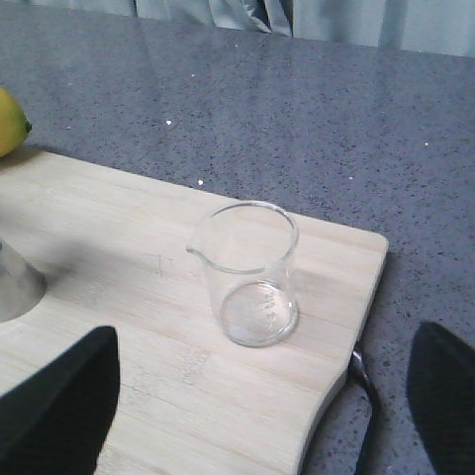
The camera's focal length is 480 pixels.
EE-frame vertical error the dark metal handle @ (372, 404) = 3.6 inches down
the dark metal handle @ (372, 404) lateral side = right
